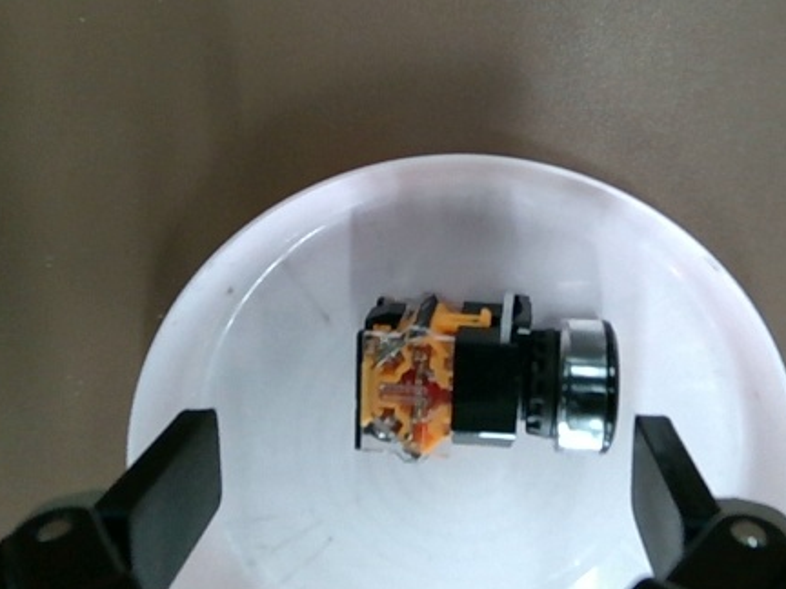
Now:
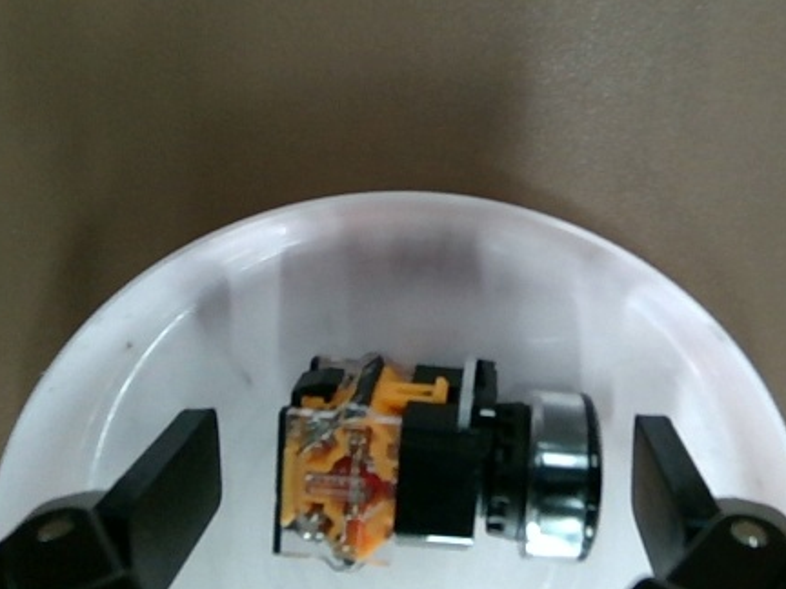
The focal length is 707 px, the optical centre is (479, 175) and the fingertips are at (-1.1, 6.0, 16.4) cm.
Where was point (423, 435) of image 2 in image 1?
[472, 348]
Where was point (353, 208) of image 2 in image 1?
[407, 170]
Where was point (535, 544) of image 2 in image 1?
[566, 439]
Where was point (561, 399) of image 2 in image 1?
[585, 324]
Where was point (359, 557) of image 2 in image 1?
[424, 450]
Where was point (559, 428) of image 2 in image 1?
[583, 345]
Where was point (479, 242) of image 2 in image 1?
[512, 196]
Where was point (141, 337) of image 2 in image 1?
[239, 284]
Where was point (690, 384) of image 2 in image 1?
[695, 313]
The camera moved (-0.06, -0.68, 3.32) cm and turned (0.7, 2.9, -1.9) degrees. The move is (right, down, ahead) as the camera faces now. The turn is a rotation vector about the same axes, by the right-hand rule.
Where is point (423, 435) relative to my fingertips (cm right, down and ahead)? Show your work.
Match in image 1: (472, 348)
Lens distortion: small
With the camera's turn undone = (472, 348) rotated by (-0.7, -2.9, 1.9) degrees = (430, 357)
Parallax in y = 357 - 435 = -78 px
Pixels from centre = 357 - 175 = 182 px
Depth = (focal length * move down - pixels from centre * move ahead) / parallax = (707 * (-0.68) - 182 * 3.32) / (-78) = (-480.76 - 604.24) / (-78) = -1085 / (-78) = 13.9 cm
Right of the camera = (x - centre x) * depth / focal length = (423 - 479) * 13.9 / 707 = -1.1 cm
Down from the camera = (y - centre y) * depth / focal length = (435 - 175) * 13.9 / 707 = 5.1 cm
Offset = (right, down, depth) - fingertips = (-1.1, 5.1, 13.9) - (-1.1, 6.0, 16.4) = (0.0, -0.9, -2.5) cm
Between the fingers? maybe
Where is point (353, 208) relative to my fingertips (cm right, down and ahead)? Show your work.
Match in image 1: (407, 170)
Lens distortion: small
With the camera's turn undone = (407, 170) rotated by (-0.7, -2.9, 1.9) degrees = (371, 176)
Parallax in y = 176 - 208 = -32 px
Pixels from centre = 176 - 175 = 1 px
Depth = (focal length * move down - pixels from centre * move ahead) / parallax = (707 * (-0.68) - 1 * 3.32) / (-32) = (-480.76 - 3.32) / (-32) = -484.08 / (-32) = 15.1 cm
Right of the camera = (x - centre x) * depth / focal length = (353 - 479) * 15.1 / 707 = -2.7 cm
Down from the camera = (y - centre y) * depth / focal length = (208 - 175) * 15.1 / 707 = 0.7 cm
Offset = (right, down, depth) - fingertips = (-2.7, 0.7, 15.1) - (-1.1, 6.0, 16.4) = (-1.6, -5.3, -1.3) cm
Between the fingers? no
